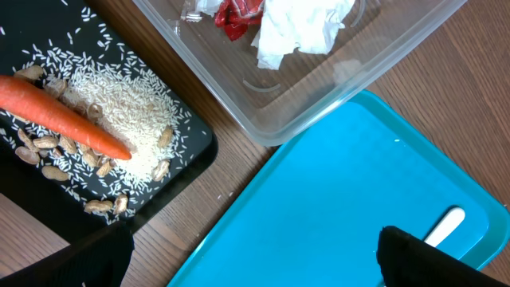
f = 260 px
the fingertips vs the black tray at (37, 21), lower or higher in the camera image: lower
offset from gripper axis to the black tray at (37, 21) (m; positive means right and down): [-0.202, -0.070]
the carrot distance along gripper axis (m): 0.148
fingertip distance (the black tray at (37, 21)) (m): 0.287
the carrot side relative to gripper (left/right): left
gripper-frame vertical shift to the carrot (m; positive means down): -0.007
